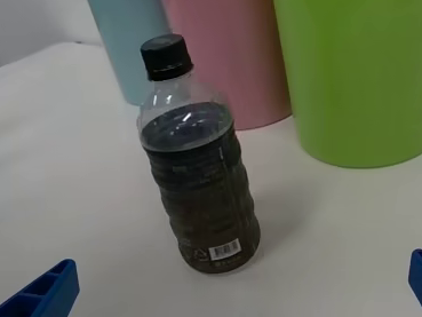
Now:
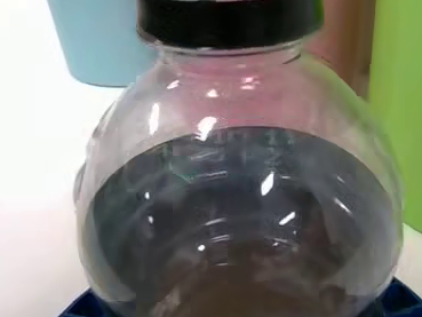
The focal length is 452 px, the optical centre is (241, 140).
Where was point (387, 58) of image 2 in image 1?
[286, 71]
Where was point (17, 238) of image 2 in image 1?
[106, 187]
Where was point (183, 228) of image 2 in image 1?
[166, 124]
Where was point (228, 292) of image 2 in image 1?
[179, 139]
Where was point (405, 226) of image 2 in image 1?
[313, 161]
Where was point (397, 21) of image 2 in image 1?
[285, 52]
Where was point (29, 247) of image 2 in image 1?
[113, 190]
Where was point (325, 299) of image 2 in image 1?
[206, 141]
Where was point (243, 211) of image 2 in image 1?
[181, 118]
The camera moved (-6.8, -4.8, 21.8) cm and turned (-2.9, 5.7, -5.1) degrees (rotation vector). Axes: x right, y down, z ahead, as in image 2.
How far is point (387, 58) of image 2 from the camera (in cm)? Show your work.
In image 1: (286, 71)
Lens distortion: small
Without the rotation = (286, 71) rotated by (2.9, -5.7, 5.1) degrees = (248, 50)
Shift in x = 248 - 387 = -139 px
Pixels from centre = 248 - 241 = 7 px
Depth = (focal length * move right - pixels from centre * move ahead) / shift = (452 * (-6.8) - 7 * 21.8) / (-139) = (-3073.6 - 152.6) / (-139) = -3226.2 / (-139) = 23.2 cm
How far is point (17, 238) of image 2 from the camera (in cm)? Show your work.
In image 1: (106, 187)
Lens distortion: small
Without the rotation = (106, 187) rotated by (2.9, -5.7, 5.1) degrees = (53, 151)
Shift in y = 151 - 238 = -87 px
Pixels from centre = 151 - 140 = 11 px
Depth = (focal length * move down - pixels from centre * move ahead) / shift = (452 * (-4.8) - 11 * 21.8) / (-87) = (-2169.6 - 239.8) / (-87) = -2409.4 / (-87) = 27.7 cm
